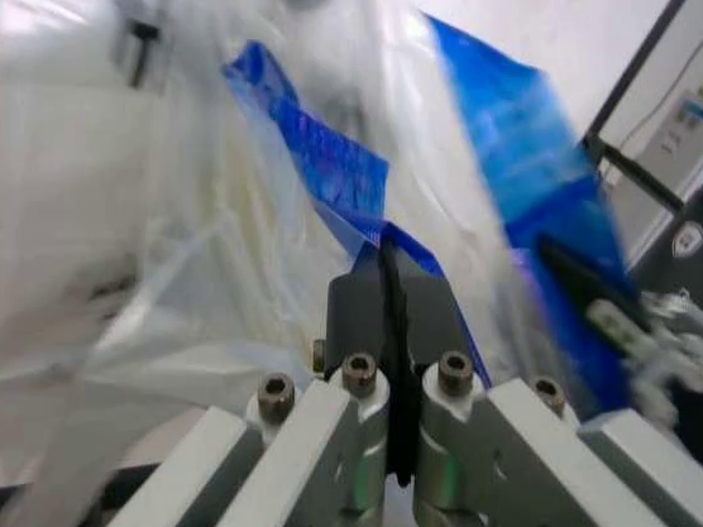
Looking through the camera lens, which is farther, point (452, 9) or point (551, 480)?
point (452, 9)

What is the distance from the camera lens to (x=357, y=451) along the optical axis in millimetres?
82

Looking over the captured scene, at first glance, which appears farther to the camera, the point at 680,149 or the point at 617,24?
the point at 680,149

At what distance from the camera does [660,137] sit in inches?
85.21

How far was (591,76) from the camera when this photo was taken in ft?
1.79

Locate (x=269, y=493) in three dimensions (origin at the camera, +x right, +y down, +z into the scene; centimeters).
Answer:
(-1.2, 2.6, 6.1)

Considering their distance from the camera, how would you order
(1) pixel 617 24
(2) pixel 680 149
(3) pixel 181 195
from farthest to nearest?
(2) pixel 680 149 > (1) pixel 617 24 > (3) pixel 181 195

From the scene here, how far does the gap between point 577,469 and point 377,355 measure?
0.146 ft

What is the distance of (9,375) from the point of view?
261mm

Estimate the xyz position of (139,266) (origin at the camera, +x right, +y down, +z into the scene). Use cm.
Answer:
(-16.0, 0.2, 30.9)

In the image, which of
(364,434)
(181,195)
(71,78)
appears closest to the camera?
(364,434)

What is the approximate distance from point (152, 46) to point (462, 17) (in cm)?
29.1

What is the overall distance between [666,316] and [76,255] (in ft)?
1.10

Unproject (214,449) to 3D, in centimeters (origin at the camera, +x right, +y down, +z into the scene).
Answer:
(-2.3, 2.4, 7.0)

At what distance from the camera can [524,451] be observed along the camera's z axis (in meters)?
0.07

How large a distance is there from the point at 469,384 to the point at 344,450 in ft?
0.09

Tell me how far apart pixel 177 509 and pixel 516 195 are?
0.663ft

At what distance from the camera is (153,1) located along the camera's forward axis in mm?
220

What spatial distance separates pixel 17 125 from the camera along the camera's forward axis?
19.6 centimetres

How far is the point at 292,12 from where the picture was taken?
295 mm

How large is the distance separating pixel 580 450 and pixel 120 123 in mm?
256

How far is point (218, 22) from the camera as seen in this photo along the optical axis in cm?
25.8

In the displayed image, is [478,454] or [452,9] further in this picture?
[452,9]
